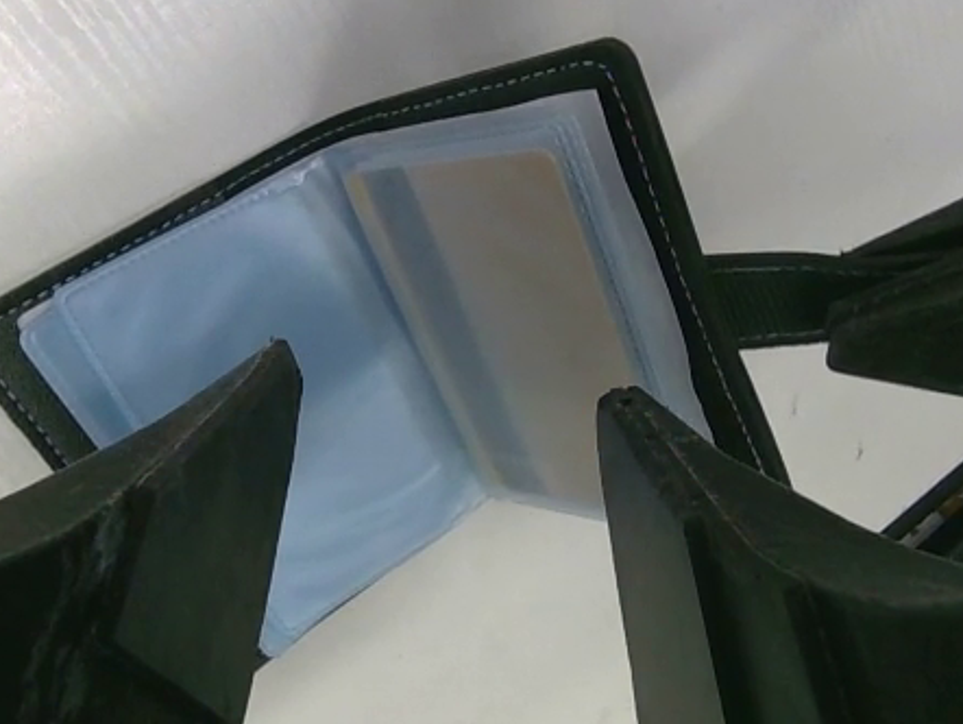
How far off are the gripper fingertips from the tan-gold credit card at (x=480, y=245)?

From the fingertips, the distance to the tan-gold credit card comes to 3.2 cm.

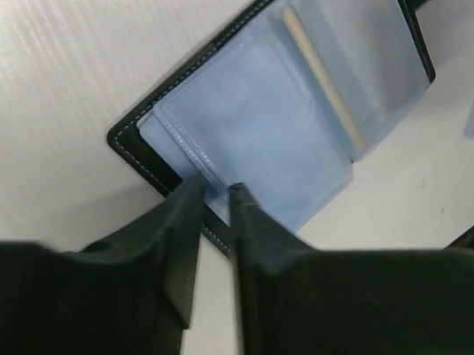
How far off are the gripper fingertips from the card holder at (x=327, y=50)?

From the fingertips, the distance to the card holder at (x=327, y=50) comes to 8.5 cm.

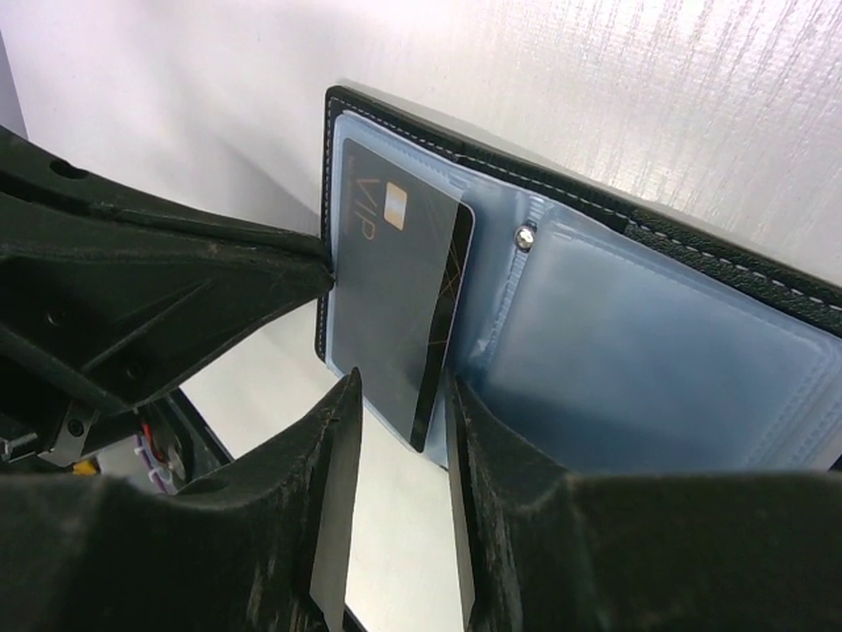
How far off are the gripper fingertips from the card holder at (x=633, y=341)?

From the fingertips, the distance to the card holder at (x=633, y=341) comes to 6.7 cm.

